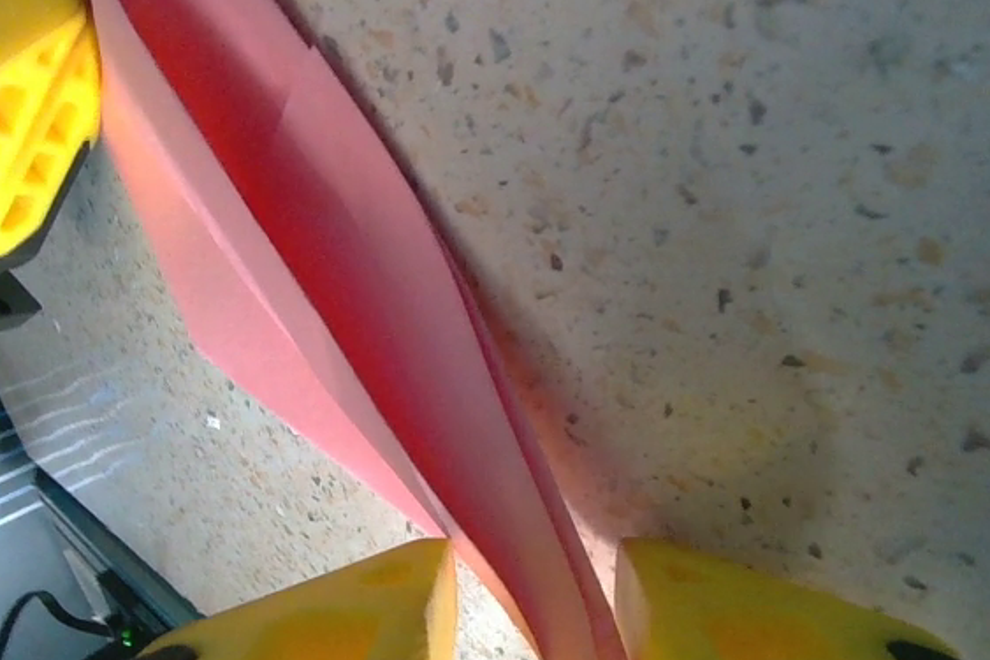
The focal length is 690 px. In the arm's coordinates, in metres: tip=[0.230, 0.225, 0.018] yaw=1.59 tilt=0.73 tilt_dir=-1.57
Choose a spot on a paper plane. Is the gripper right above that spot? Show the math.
Paper plane: pixel (347, 275)
Spot straight below the gripper: (548, 561)
Gap right in the image ≈ -0.042 m
Gap up in the image ≈ 0.031 m
Image right, in the arm's axes = (cos(yaw), sin(yaw)) = (cos(1.59), sin(1.59)) = (-0.019, 1.000)
Image up, in the arm's axes = (-sin(yaw), cos(yaw)) = (-1.000, -0.019)
Move = gap right × image right + gap up × image up = -0.042 × (-0.019, 1.000) + 0.031 × (-1.000, -0.019) = (-0.030, -0.043) m
New position = tip + move = (0.230, 0.225) + (-0.030, -0.043) = (0.200, 0.182) m
Distance to move = √((-0.030)² + (-0.043)²) = 0.052 m
Lined up (within 0.02 m)? 0.052 ≥ 0.02, so no
